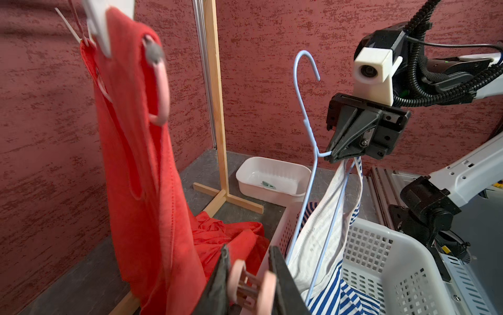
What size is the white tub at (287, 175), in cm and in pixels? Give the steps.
Real size ≈ 24.8 cm
Opposite edges: (237, 170), (305, 189)
Size in pixels = √((305 − 237)² + (189 − 170)²) = 71 px
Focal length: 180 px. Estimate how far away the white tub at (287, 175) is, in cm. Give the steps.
Depth = focal length × real size / size in pixels = 180 × 24.8 / 71 = 62.9 cm
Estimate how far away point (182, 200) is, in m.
0.12
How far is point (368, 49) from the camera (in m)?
0.20
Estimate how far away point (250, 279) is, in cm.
8.2
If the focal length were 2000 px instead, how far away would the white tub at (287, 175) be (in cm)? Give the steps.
Depth = focal length × real size / size in pixels = 2000 × 24.8 / 71 = 698.6 cm
